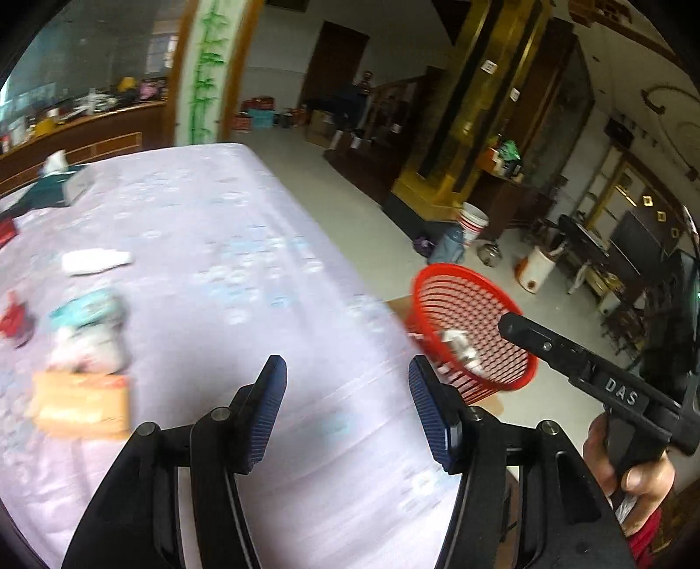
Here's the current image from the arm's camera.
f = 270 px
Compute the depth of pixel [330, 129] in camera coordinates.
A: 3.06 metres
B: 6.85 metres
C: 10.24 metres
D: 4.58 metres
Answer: A
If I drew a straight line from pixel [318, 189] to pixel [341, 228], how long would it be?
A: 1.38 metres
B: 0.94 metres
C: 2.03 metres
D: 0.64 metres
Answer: D
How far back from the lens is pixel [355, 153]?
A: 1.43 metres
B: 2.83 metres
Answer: B
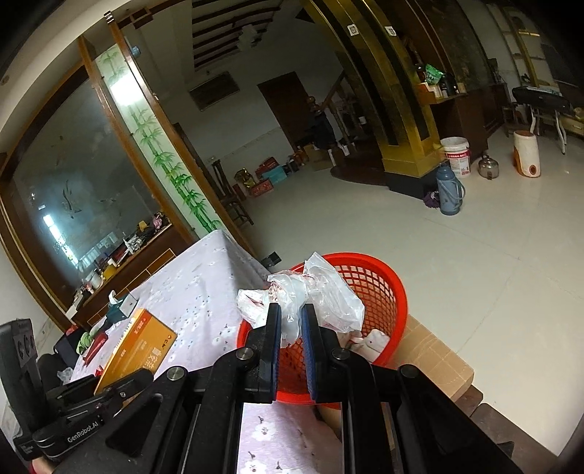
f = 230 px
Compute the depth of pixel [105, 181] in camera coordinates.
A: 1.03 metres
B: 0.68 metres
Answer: A
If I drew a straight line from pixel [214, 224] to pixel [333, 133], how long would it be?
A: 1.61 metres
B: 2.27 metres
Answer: B
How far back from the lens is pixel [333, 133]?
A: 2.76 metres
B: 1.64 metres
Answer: A
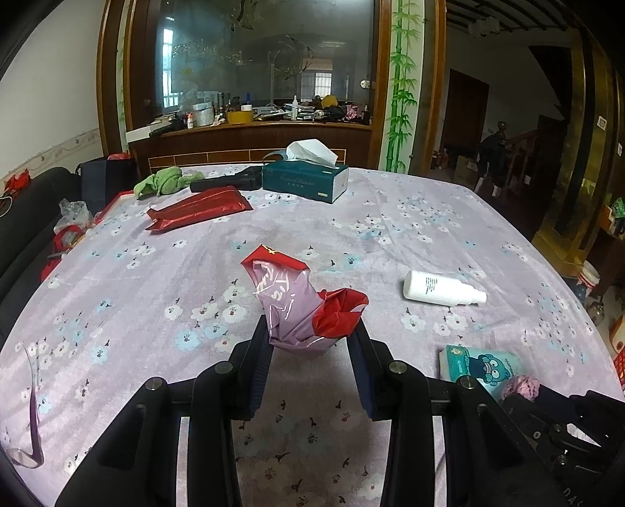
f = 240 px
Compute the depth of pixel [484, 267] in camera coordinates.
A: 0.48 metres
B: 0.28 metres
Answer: B
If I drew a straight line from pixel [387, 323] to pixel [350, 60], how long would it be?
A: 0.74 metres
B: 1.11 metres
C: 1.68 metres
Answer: B
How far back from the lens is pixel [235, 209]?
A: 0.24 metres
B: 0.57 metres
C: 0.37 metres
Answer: C
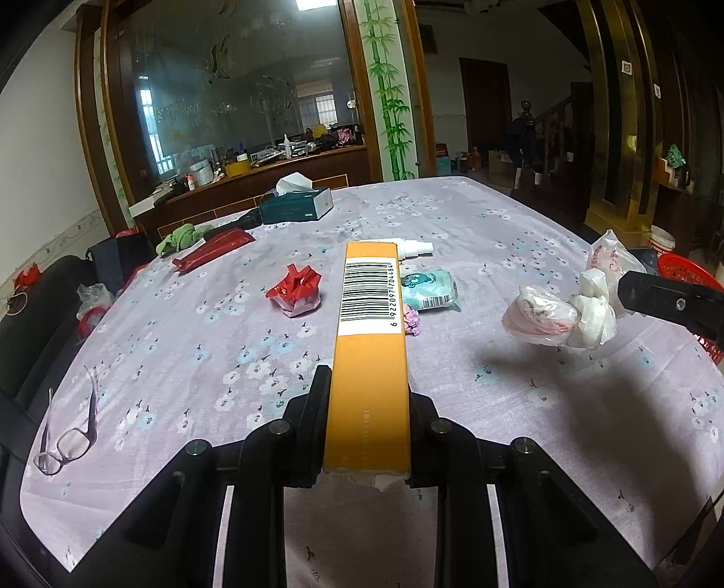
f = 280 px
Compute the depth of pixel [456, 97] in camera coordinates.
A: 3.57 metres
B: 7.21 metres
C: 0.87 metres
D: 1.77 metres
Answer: A
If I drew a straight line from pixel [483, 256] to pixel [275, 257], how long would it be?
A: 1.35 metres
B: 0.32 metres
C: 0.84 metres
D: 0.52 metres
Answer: B
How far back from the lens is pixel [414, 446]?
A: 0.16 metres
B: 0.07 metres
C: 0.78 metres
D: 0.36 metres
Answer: B
